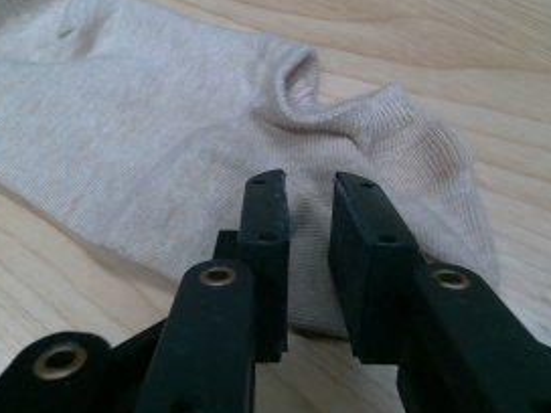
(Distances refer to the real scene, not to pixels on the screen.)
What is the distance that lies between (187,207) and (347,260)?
0.038 metres

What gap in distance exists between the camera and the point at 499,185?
0.121 metres

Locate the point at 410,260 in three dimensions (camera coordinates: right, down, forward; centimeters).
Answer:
(2.1, 0.9, 7.0)

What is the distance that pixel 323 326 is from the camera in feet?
0.302

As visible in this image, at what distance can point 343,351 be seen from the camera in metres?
0.098

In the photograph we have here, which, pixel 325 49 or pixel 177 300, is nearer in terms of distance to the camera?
pixel 177 300

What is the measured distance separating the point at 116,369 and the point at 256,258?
26 millimetres

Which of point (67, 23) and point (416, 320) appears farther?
point (67, 23)

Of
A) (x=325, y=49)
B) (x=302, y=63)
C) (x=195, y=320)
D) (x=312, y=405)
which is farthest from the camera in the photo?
(x=325, y=49)

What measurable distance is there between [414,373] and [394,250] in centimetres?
1.9

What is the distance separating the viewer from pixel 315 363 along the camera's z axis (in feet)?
0.329

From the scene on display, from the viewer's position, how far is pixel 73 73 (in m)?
0.117

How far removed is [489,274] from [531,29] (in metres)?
0.099

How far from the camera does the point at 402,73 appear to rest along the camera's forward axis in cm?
13.9

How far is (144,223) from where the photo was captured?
9.7 centimetres

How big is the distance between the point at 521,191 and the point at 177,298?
10.1 cm

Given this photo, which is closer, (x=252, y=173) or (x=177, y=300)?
(x=177, y=300)

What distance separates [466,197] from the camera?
0.330 feet

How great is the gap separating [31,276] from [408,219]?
9.2 cm

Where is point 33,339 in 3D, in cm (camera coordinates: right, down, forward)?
(-5.6, 3.1, 10.3)

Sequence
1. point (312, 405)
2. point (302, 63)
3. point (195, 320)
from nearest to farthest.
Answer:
point (195, 320), point (312, 405), point (302, 63)

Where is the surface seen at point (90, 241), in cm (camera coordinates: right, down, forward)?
(-4.4, 0.8, 10.4)

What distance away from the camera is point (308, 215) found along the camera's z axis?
0.321ft
